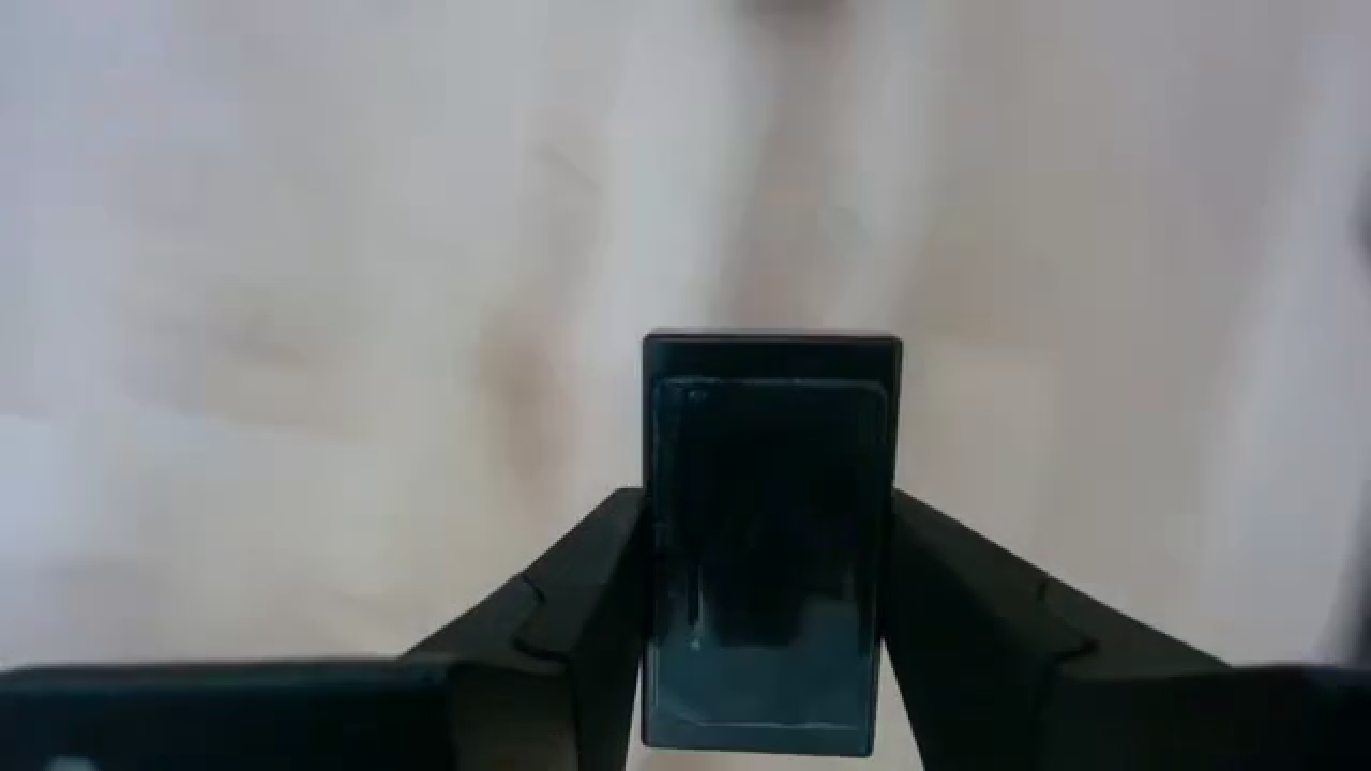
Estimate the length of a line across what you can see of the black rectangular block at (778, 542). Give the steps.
Physical size ≈ 3.1 cm
Endpoints: (654, 538), (883, 546)
Apparent size = √((883 − 654)² + (546 − 538)²) = 229 px
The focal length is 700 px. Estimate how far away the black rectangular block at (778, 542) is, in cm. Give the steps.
Depth = focal length × physical size / apparent size = 700 × 3.1 / 229 = 9.5 cm
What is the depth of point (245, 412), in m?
0.194
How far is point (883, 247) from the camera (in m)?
0.177
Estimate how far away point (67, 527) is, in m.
0.203
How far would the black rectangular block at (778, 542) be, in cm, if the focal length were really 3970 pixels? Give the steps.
Depth = focal length × physical size / apparent size = 3970 × 3.1 / 229 = 53.7 cm
